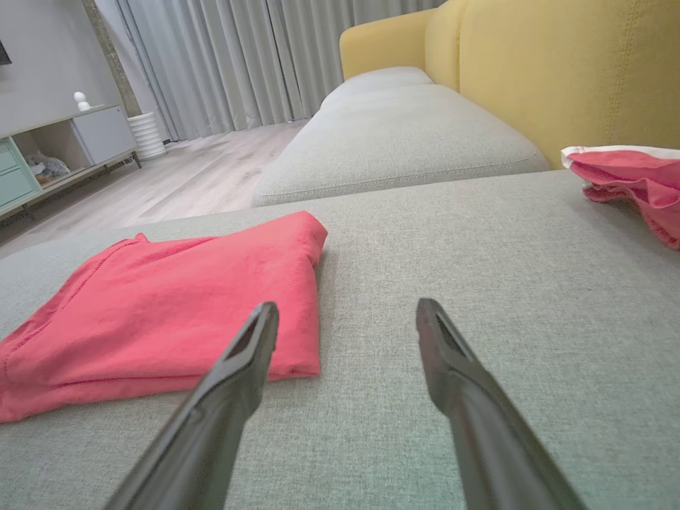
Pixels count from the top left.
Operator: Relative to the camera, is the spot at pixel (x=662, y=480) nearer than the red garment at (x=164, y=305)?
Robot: yes
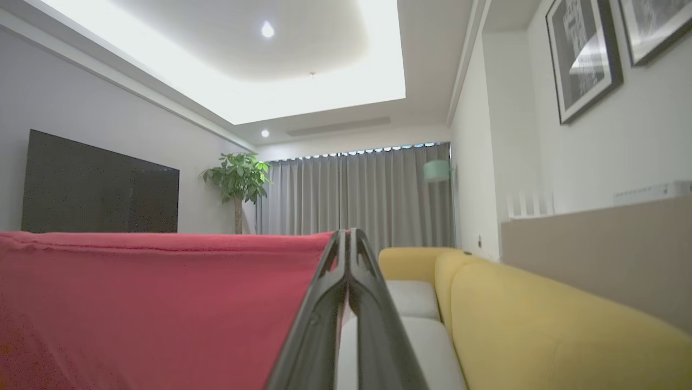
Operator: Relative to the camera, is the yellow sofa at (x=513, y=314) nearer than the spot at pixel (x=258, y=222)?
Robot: yes
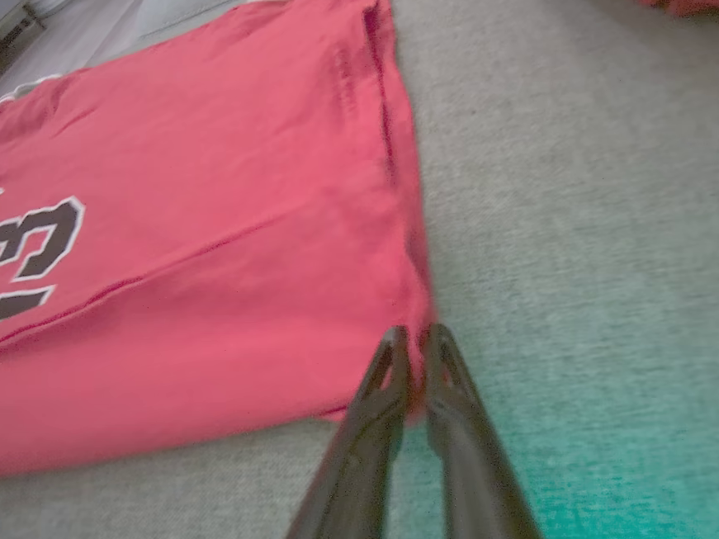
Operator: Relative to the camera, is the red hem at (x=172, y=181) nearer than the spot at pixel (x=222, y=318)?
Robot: no
